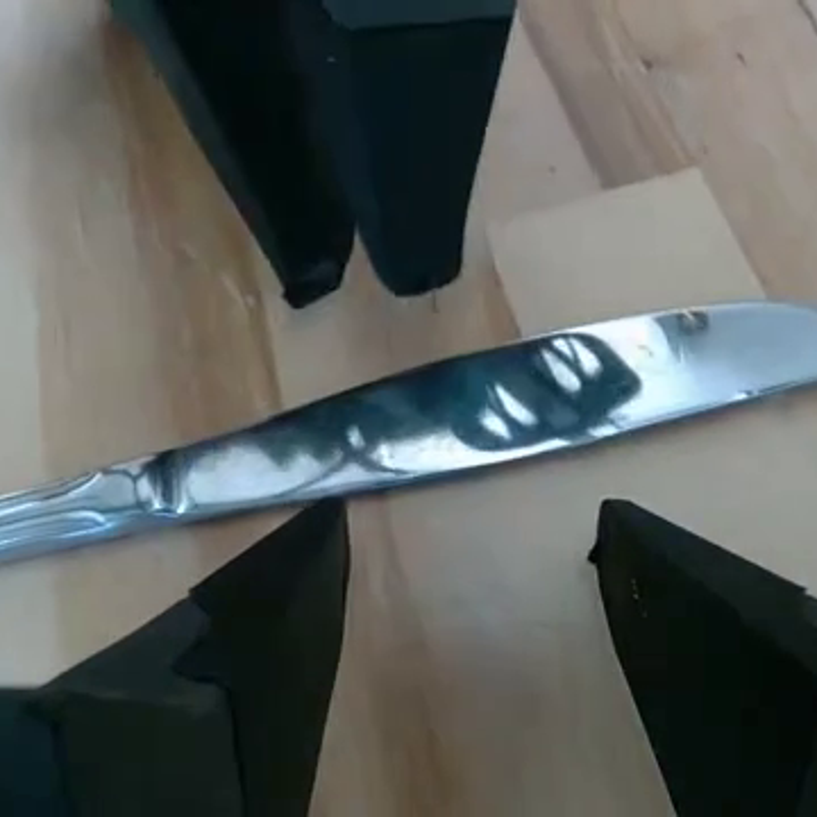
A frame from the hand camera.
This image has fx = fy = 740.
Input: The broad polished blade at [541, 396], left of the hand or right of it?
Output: right
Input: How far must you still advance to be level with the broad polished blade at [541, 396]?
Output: around 0.019 m
